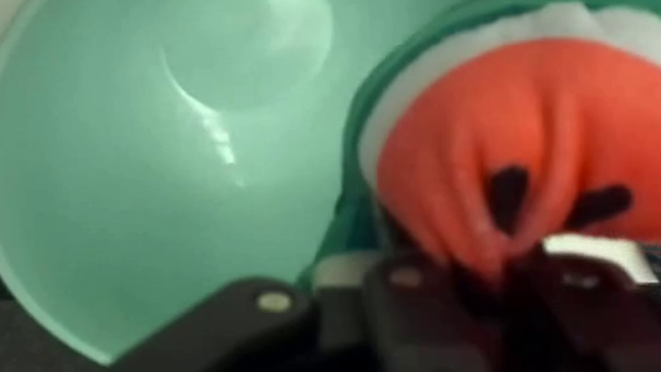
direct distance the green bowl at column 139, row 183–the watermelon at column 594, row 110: 19.4 centimeters
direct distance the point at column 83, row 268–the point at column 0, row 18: 8.9 centimeters
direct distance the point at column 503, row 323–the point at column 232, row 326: 4.5 centimeters
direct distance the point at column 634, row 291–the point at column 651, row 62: 3.4 centimeters
